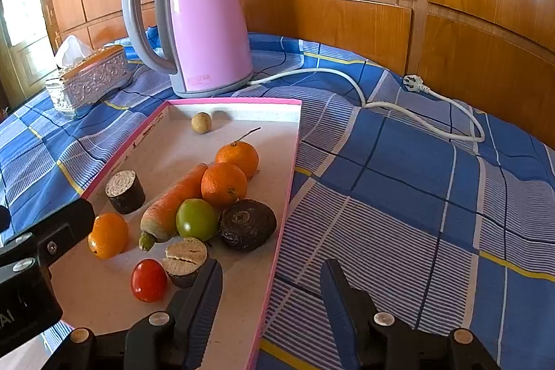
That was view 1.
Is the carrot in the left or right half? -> Left.
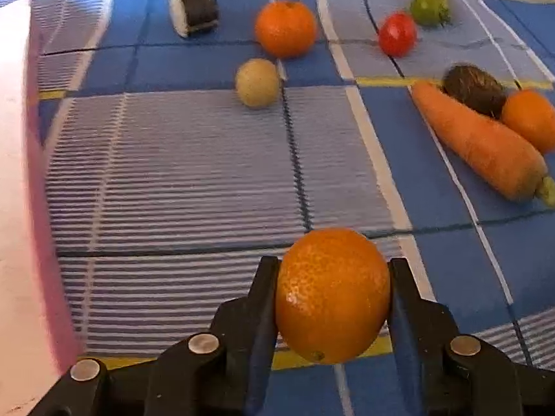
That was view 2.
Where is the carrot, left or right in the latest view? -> Right.
